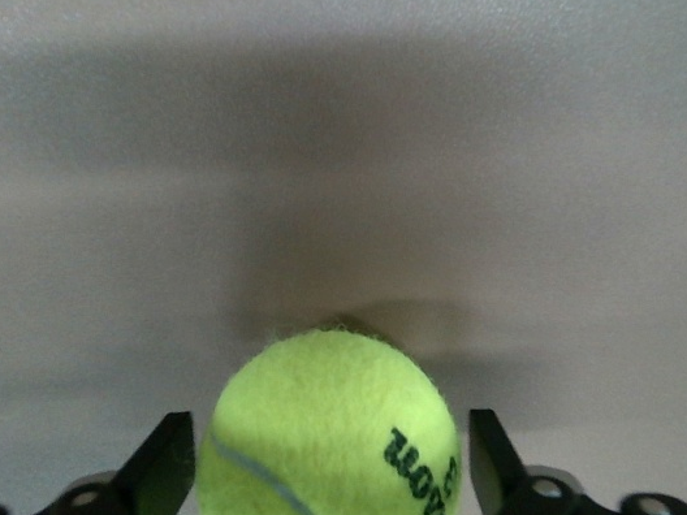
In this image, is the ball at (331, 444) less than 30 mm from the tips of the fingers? No.
